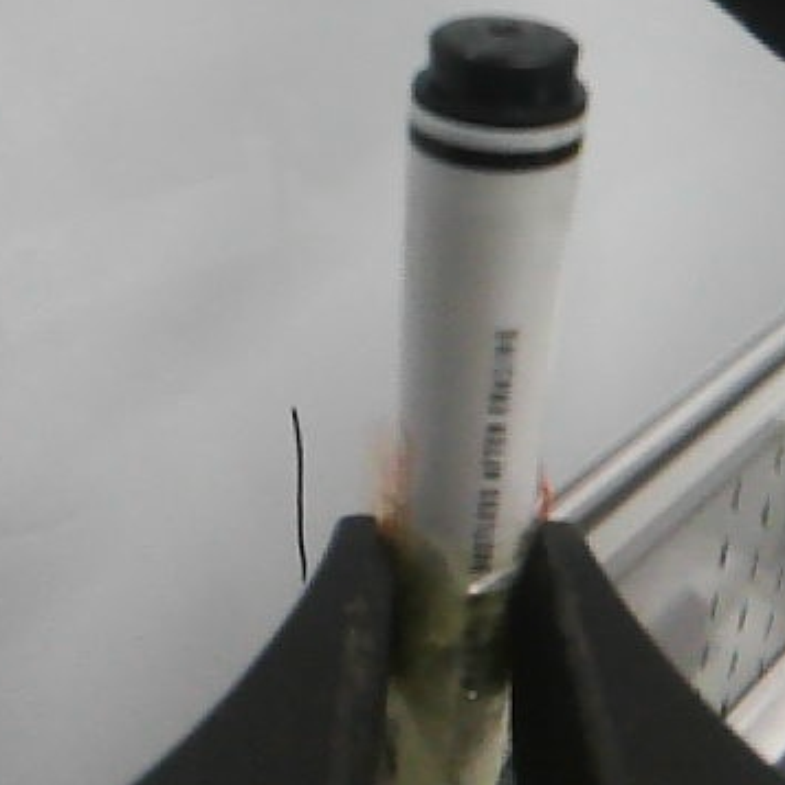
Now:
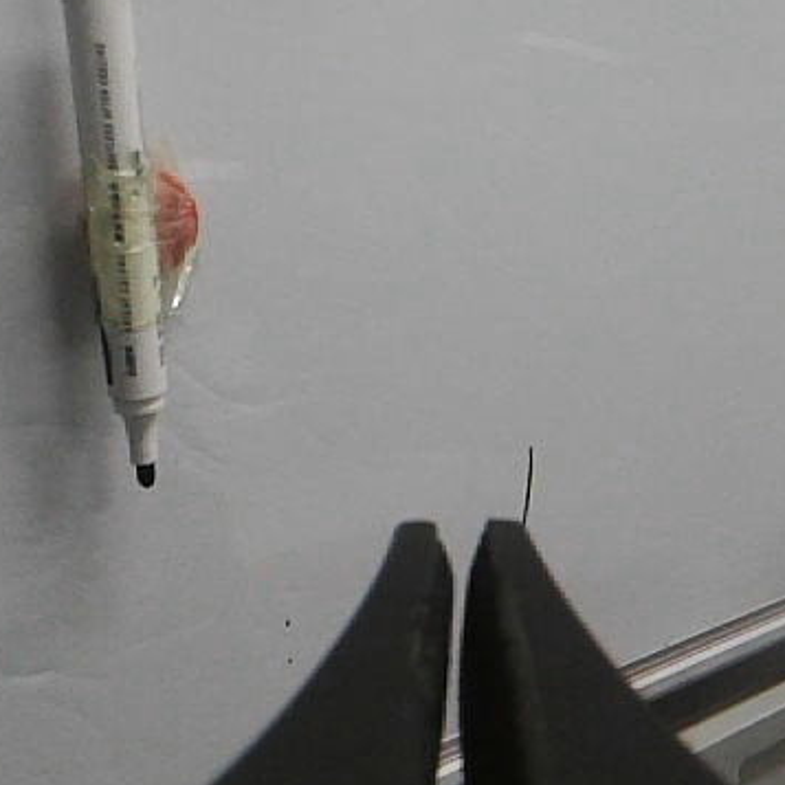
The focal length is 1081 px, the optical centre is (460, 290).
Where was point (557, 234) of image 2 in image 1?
[280, 118]
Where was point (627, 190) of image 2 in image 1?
[389, 18]
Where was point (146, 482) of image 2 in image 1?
out of view
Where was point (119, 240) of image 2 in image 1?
out of view
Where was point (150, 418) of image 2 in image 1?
out of view
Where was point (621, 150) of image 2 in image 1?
out of view
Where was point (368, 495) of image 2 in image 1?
[37, 563]
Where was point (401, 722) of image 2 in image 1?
on the gripper
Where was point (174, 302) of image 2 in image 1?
out of view
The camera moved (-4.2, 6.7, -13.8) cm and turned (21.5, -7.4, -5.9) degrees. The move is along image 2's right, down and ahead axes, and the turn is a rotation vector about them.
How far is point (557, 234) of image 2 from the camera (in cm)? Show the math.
Same point in image 1: (280, 118)
Lens distortion: small
With the camera's turn undone = (280, 118) rotated by (-21.5, 7.4, 5.9) degrees = (419, 518)
Shift in y = 518 − 234 = 284 px
Pixels from centre = 518 − 290 = 228 px
Depth = (focal length × move down − pixels from centre × move ahead) ÷ shift = (1081 × 6.7 − 228 × (-13.8)) ÷ 284 = (7242.7 − (-3146.4)) ÷ 284 = 10389.1 ÷ 284 = 36.6 cm
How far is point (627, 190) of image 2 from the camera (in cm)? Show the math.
Same point in image 1: (389, 18)
Lens distortion: small
With the camera's turn undone = (389, 18) rotated by (-21.5, 7.4, 5.9) degrees = (537, 431)
Shift in y = 431 − 190 = 241 px
Pixels from centre = 431 − 290 = 141 px
Depth = (focal length × move down − pixels from centre × move ahead) ÷ shift = (1081 × 6.7 − 141 × (-13.8)) ÷ 241 = (7242.7 − (-1945.8)) ÷ 241 = 9188.5 ÷ 241 = 38.1 cm
